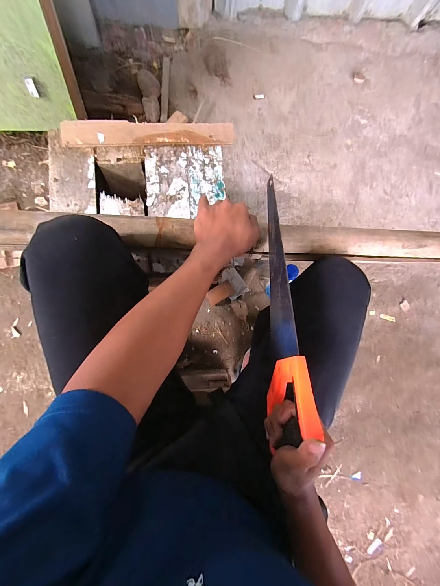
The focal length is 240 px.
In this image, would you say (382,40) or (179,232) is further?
(382,40)

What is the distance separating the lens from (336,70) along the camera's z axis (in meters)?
0.938

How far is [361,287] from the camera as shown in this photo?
402 mm

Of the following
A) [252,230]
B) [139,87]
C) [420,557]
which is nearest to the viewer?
[252,230]

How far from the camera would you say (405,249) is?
0.463 metres

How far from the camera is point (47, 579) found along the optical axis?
0.132 metres

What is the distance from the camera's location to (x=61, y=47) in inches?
25.54

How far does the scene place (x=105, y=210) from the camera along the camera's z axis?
0.460 meters

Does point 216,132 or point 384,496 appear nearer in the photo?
point 216,132

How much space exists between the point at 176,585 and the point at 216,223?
1.258 feet

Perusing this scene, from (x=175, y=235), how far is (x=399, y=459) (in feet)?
3.793

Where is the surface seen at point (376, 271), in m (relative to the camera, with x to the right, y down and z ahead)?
(0.592, -0.081, 0.907)

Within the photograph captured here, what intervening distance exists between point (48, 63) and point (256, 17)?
79.8 cm

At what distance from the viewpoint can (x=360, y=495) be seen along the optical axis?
87.5cm

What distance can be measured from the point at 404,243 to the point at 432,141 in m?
0.907

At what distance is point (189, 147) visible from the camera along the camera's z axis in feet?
1.592

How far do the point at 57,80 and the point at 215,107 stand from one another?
1.609 ft

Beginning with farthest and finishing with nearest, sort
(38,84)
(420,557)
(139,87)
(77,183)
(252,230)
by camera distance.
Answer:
1. (420,557)
2. (139,87)
3. (38,84)
4. (77,183)
5. (252,230)

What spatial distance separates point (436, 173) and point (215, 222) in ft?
3.692

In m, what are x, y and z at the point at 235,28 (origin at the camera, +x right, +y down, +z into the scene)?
(0.060, -1.014, 0.922)

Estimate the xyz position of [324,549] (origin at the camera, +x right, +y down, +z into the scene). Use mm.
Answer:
(125, 308, 288)

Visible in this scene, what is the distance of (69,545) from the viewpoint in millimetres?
145

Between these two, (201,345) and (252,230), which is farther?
(201,345)
